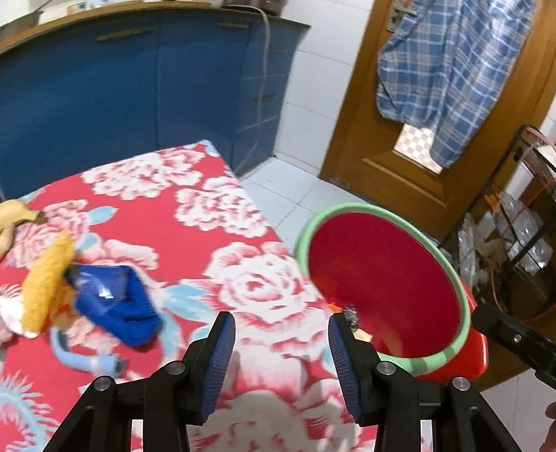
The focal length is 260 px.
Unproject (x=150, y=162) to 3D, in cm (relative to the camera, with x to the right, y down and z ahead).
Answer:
(-18.5, -9.6, 33.6)

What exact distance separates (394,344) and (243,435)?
0.38m

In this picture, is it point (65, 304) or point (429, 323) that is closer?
point (65, 304)

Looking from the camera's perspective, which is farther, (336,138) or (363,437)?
(336,138)

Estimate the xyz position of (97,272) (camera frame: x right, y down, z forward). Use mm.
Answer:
(-140, 32, 162)

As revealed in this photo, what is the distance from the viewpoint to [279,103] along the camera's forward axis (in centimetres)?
121.1

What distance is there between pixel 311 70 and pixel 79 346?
4.263 ft

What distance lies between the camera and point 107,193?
10.90 inches

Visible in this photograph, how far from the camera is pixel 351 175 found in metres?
1.29

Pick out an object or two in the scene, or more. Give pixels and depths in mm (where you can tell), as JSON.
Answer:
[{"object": "pale blue strip", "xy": [81, 361], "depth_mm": 124}, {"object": "yellow-orange scrap", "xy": [46, 288]}, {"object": "flowered tablecloth", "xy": [248, 283], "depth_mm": 223}, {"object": "blue wrapper", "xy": [117, 304], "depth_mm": 154}]

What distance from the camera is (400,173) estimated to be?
3.757ft

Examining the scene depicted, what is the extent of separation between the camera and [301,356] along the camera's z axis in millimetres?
182

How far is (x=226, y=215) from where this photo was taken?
0.924 ft

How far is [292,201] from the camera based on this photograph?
4.019 feet

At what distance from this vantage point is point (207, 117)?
821 mm

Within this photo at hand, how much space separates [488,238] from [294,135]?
3.650 feet

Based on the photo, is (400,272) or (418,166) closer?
(400,272)

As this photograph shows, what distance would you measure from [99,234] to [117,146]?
454 millimetres
